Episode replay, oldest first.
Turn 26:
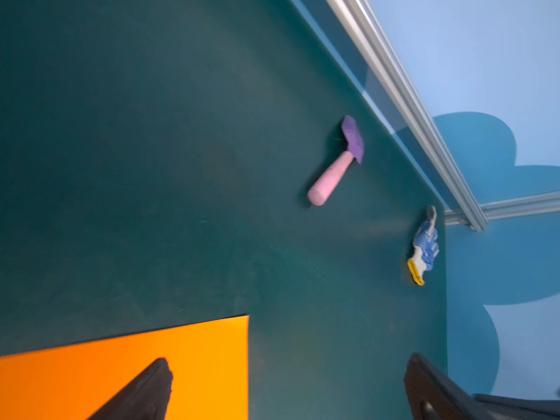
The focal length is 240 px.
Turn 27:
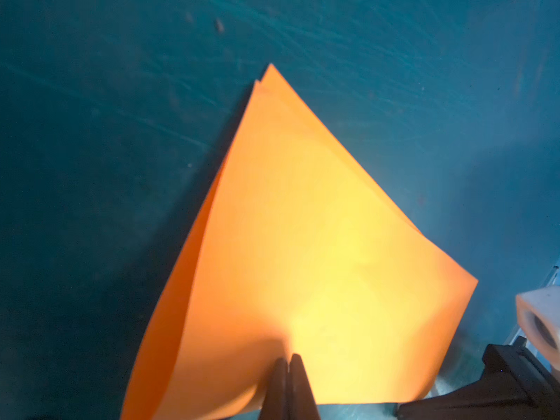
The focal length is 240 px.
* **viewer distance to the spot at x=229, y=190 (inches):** 3
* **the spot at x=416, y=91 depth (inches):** 4
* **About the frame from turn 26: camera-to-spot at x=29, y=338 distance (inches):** 6
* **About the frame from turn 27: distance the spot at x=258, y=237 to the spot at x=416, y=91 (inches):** 4
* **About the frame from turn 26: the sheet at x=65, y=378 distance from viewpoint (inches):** 6
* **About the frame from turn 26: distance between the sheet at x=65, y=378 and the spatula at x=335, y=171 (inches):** 12
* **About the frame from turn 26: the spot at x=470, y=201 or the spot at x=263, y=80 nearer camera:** spot at x=263, y=80
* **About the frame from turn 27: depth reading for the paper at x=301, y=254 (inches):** 3
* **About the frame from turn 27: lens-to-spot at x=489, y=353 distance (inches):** 7
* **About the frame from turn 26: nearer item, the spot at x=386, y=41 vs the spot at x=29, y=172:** spot at x=29, y=172
